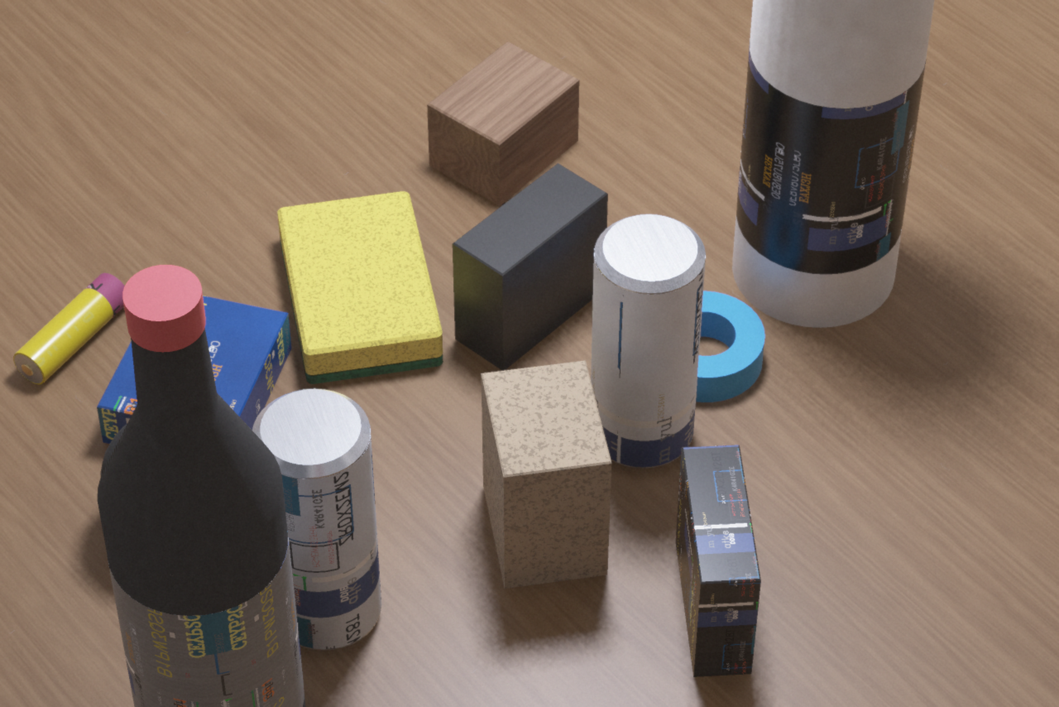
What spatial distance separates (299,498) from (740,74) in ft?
1.60

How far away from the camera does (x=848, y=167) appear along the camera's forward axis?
133.8cm

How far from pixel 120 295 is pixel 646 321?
0.31 meters

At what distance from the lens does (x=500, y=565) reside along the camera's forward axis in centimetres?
130.4

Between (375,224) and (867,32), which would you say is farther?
(375,224)

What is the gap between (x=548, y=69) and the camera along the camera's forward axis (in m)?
1.49

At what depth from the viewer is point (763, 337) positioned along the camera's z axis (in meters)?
1.39

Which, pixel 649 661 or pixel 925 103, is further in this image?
pixel 925 103

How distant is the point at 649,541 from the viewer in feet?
4.34

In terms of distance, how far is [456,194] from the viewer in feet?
4.89

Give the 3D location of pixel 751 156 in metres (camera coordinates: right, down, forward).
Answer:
(0.113, -0.100, 1.369)

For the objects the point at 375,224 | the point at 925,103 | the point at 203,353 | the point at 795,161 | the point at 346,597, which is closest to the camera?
the point at 203,353

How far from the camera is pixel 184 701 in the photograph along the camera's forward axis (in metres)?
1.15

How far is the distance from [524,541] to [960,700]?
21.8 centimetres

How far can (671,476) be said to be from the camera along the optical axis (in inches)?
53.19

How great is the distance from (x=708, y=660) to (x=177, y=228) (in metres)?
0.41

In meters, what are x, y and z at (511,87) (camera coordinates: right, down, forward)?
(-0.010, -0.147, 1.481)
